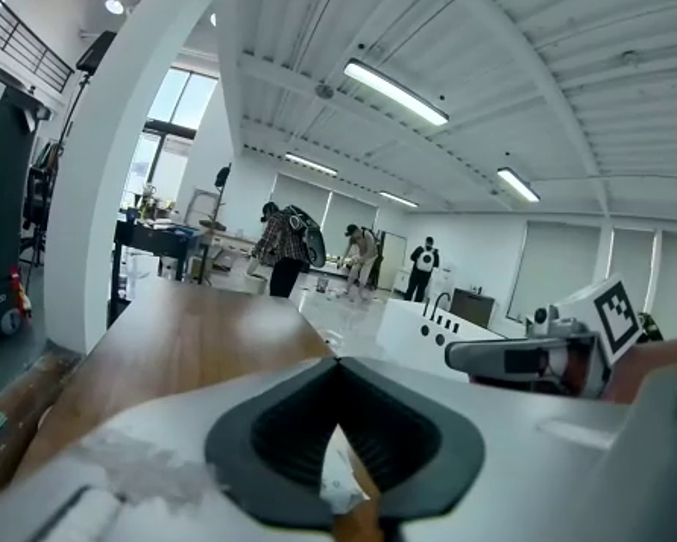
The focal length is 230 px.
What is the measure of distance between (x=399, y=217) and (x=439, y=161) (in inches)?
82.64

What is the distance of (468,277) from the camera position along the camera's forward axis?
15.059ft

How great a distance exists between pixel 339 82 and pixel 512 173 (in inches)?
98.46

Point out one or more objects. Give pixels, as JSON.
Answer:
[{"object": "pack", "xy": [336, 491]}]

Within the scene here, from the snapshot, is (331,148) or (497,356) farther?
(331,148)

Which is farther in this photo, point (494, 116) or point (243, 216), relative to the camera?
point (243, 216)

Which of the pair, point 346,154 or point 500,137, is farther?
point 346,154

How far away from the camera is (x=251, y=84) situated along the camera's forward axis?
96.82 inches

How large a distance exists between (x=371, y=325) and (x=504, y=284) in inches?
113.85

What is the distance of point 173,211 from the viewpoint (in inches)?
186.40

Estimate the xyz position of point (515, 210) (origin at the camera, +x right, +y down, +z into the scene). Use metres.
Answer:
(3.424, -1.074, 3.715)

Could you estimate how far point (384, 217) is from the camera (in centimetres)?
498.3

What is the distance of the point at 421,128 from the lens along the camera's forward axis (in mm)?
2638

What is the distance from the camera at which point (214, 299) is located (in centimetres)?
80.5

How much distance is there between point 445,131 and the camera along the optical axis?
8.252 feet

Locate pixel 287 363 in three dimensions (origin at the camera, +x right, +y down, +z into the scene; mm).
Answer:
(-127, 239, 567)

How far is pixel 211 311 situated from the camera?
0.697 m

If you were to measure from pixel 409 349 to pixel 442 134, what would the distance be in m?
2.740
